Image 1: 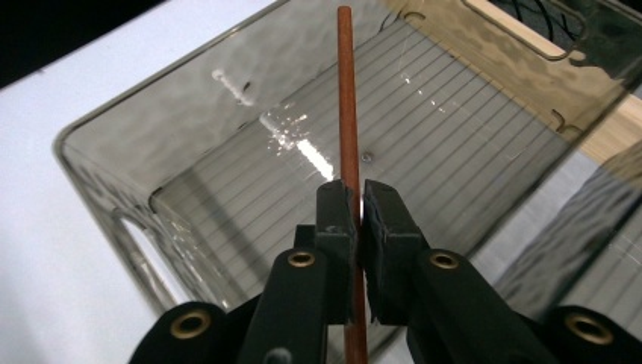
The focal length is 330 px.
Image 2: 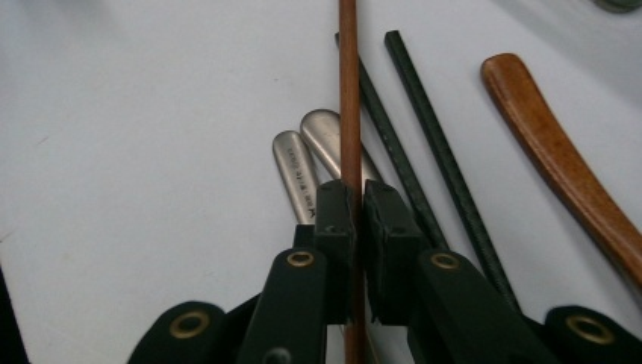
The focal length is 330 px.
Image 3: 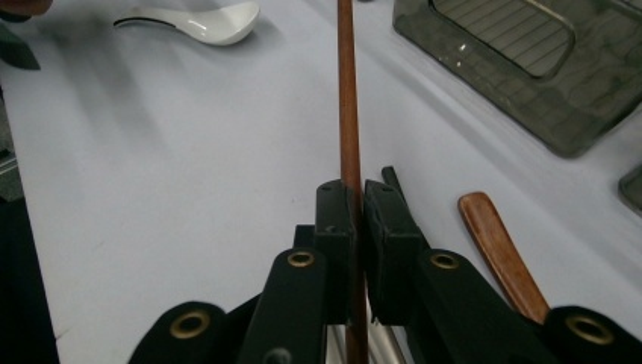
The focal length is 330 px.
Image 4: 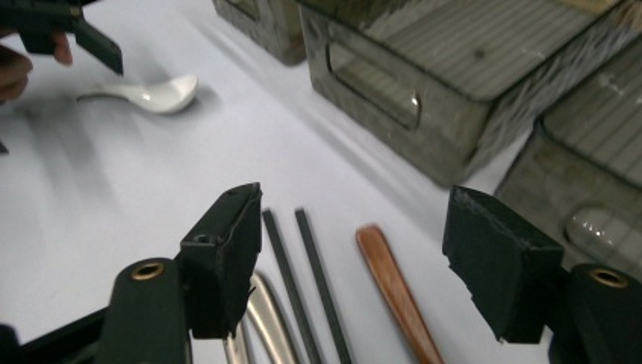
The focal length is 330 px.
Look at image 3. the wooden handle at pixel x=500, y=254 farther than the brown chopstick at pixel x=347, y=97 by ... 47 mm.
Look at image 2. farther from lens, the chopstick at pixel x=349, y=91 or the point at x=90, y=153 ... The point at x=90, y=153.
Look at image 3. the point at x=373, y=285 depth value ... 78 mm.
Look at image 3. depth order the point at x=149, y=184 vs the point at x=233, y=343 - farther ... The point at x=149, y=184.
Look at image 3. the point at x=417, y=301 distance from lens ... 67 mm.
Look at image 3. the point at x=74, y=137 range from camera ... 217 mm.
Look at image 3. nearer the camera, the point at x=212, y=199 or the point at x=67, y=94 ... The point at x=212, y=199.
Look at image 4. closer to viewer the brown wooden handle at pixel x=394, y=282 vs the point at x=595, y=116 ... The brown wooden handle at pixel x=394, y=282.
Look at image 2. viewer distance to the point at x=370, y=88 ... 134 mm.
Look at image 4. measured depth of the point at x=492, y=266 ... 77 mm.
